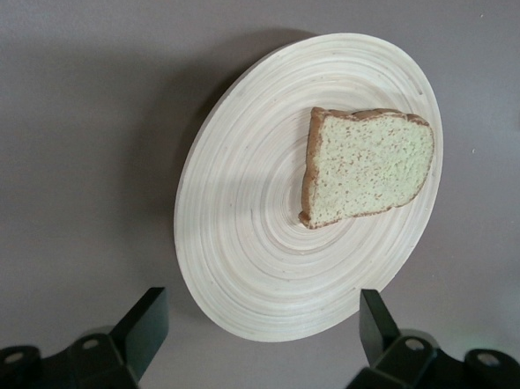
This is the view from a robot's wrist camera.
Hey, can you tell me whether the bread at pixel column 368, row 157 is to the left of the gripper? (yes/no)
no
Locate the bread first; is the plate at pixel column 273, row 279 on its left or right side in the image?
left
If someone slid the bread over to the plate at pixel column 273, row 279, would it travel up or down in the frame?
down
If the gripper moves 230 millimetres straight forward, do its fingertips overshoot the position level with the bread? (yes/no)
yes
